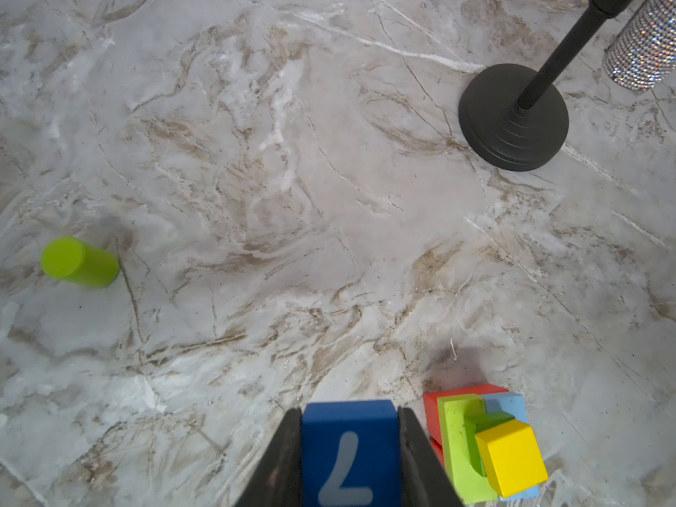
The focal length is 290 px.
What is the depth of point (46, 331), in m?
0.23
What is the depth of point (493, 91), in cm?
29.8
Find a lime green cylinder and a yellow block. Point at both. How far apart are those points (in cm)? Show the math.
Lime green cylinder: at (73, 262), depth: about 20.8 cm
Yellow block: at (508, 445), depth: about 16.9 cm
Gap across the image: about 31.0 cm
Depth gap = 20.8 - 16.9 = 3.9 cm
Distance = sqrt(gap across the image^2 + depth gap^2) = sqrt(31.0^2 + 3.9^2) = 31.2 cm
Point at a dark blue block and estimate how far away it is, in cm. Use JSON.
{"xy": [352, 431], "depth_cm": 8.5}
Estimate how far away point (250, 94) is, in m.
0.29
